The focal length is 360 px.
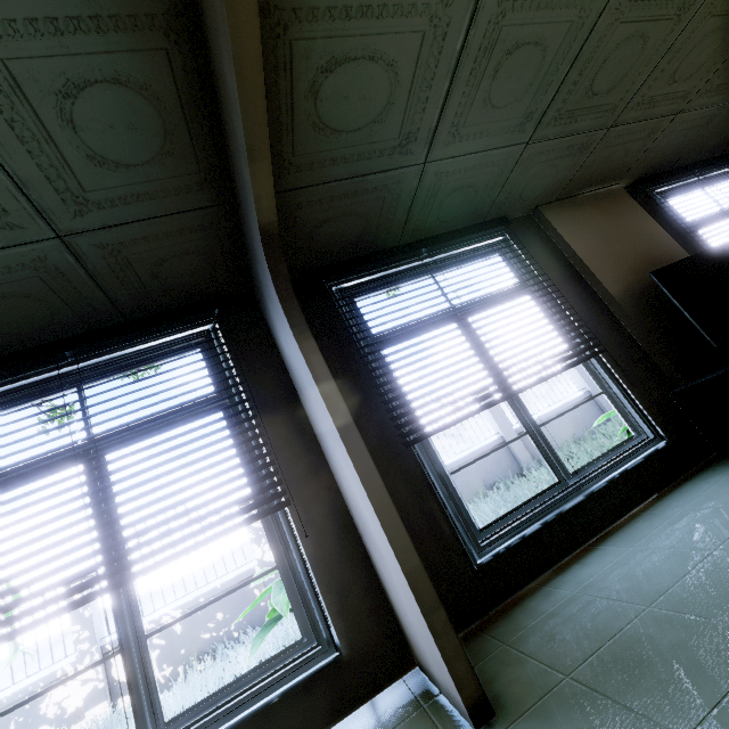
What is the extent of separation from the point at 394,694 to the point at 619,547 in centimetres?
160

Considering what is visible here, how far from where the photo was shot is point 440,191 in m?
2.99

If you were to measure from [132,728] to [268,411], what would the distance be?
19.2ft

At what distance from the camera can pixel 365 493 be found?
68.4 inches

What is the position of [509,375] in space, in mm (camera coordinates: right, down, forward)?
(1198, 89, 3008)

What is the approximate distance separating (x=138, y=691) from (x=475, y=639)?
183 cm

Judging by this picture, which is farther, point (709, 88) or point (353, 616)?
point (709, 88)

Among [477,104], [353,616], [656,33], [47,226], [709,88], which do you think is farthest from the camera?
[709,88]

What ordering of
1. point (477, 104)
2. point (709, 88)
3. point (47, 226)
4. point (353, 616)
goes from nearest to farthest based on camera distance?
point (47, 226)
point (353, 616)
point (477, 104)
point (709, 88)

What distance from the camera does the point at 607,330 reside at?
11.3 feet

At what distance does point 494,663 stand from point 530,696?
36 cm

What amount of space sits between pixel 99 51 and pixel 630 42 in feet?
10.7

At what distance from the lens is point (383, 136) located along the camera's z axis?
2.28m

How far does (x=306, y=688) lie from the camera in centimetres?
200

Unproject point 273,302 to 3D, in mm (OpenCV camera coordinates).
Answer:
(-551, -378, 2217)

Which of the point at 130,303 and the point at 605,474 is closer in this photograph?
the point at 130,303

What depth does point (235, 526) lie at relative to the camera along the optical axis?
2.24 m

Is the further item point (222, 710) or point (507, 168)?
point (507, 168)

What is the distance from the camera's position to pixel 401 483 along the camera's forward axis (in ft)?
8.34

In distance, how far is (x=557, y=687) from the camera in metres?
1.41

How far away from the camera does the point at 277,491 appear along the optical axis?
238 cm

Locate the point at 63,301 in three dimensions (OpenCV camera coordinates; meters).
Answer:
(-1.88, -0.39, 2.27)

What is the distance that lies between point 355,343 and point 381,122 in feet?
4.95
